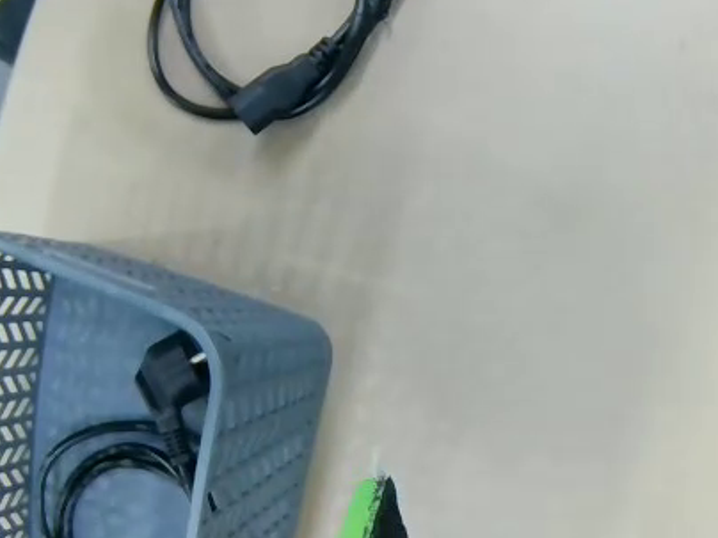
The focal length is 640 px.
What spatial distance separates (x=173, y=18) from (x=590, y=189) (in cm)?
27.1

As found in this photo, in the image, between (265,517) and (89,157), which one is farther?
(89,157)

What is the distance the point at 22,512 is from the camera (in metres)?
0.400

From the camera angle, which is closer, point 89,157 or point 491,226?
point 491,226

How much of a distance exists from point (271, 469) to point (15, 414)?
217 millimetres

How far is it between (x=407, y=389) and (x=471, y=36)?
183 millimetres

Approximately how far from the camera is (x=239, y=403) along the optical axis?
9.09 inches

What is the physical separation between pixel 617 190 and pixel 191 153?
236 millimetres

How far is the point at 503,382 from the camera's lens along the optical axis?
0.304 m

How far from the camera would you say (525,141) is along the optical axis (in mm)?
303

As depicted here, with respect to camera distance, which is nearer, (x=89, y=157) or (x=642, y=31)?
(x=642, y=31)

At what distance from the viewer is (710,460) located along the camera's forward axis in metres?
0.269

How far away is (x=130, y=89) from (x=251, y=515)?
10.60 inches

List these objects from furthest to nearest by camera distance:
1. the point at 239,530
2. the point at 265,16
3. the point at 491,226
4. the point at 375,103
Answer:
the point at 265,16, the point at 375,103, the point at 491,226, the point at 239,530

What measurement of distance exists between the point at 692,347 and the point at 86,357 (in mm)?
350

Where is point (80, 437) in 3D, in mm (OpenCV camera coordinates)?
(-181, 105, 380)

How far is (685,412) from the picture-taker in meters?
0.274

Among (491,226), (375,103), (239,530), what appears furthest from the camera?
(375,103)

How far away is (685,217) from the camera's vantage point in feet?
0.907

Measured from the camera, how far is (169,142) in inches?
14.67

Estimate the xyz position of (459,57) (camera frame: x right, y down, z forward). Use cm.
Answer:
(4.9, -10.8, 31.5)

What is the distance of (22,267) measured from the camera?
36.8cm

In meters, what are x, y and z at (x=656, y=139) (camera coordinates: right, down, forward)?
(0.140, -0.064, 0.281)
